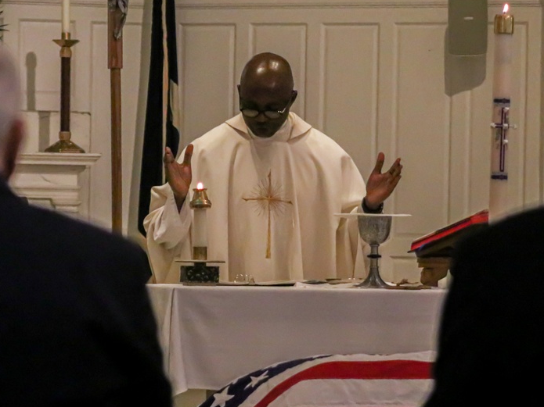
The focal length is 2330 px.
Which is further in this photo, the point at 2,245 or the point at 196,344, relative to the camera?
the point at 196,344

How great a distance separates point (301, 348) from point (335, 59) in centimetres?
688

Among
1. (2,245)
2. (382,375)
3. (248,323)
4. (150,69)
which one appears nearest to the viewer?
(2,245)

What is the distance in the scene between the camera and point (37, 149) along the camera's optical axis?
14445 millimetres

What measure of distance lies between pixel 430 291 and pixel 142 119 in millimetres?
6949

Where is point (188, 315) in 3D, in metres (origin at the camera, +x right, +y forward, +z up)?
(-0.31, 8.70, -0.42)

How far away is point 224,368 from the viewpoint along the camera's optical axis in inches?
341

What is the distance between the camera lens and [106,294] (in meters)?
3.60

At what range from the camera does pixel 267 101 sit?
34.6 ft

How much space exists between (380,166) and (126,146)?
19.9 ft

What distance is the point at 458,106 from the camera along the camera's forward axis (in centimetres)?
1502

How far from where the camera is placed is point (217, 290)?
8.63 m

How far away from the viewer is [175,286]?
8759mm

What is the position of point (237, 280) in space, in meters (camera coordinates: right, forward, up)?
(-0.15, 9.85, -0.32)

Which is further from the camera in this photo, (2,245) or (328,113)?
(328,113)

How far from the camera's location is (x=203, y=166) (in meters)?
11.1

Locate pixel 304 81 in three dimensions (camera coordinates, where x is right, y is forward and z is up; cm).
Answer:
(22, 1527, 80)

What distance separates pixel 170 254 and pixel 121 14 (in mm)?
2664

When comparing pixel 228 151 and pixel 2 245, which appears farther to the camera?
pixel 228 151

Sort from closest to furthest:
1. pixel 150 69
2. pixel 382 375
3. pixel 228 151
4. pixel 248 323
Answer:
pixel 382 375 → pixel 248 323 → pixel 228 151 → pixel 150 69

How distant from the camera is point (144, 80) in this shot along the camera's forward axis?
1529 centimetres

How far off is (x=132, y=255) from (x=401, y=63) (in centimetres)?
1153

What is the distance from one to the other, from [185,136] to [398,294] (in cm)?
698
